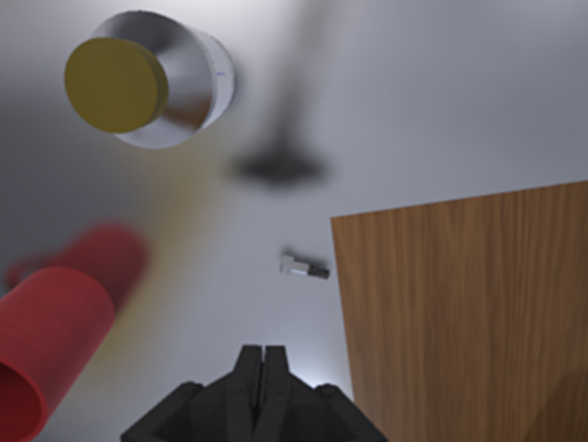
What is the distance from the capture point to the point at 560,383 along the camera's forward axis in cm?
31.5

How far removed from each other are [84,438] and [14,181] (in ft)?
0.758

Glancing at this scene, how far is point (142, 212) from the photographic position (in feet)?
0.840

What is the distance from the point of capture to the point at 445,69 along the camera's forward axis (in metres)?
0.225

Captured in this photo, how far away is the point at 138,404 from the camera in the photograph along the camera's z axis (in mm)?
320

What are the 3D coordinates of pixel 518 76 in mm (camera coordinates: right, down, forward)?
(133, -86, 227)

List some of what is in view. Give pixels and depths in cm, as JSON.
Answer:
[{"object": "bolt", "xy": [302, 268], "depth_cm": 26.2}, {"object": "mug", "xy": [25, 340], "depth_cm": 20.9}, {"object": "bottle", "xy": [149, 80], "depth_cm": 12.1}]

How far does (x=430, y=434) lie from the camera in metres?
0.335

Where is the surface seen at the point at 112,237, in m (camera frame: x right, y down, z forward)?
(-0.126, 0.011, 0.263)

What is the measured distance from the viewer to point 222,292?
0.280 m

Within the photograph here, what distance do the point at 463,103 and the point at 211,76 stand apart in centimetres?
15.9

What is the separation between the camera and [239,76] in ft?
0.736

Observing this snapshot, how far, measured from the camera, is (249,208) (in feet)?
0.839

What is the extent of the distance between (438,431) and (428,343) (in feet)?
0.310

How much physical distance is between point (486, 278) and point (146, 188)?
245 millimetres
